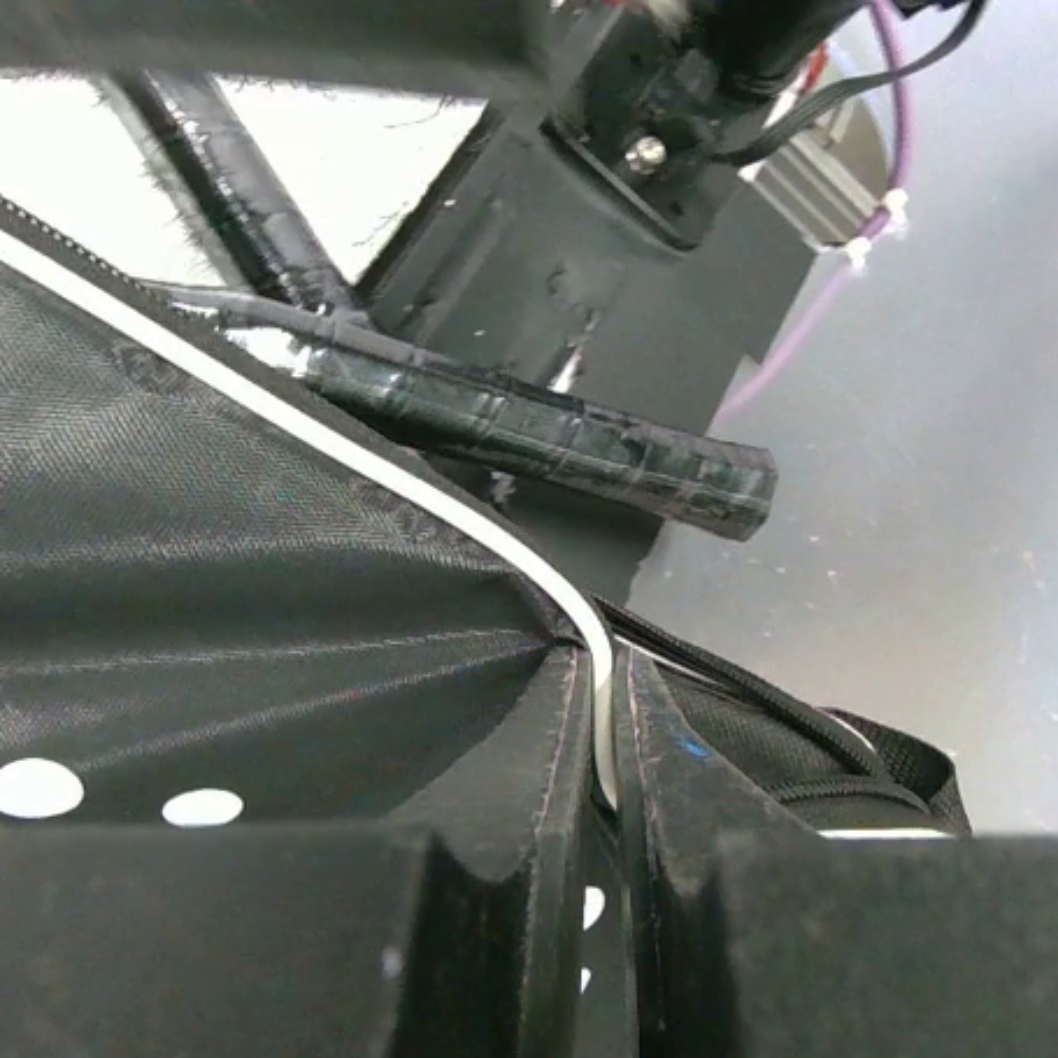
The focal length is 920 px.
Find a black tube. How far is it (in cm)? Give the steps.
Position in the image: (189, 117)
Opposite edges: (204, 219), (273, 172)
Size in the image = √((273 − 204)² + (219 − 172)²) = 83 px
Physical size ≈ 2.3 cm
Depth = focal length × physical size ÷ size in the image = 920 × 2.3 ÷ 83 = 25.5 cm
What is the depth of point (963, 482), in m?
0.395
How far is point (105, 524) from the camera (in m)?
0.136
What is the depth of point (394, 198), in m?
0.279
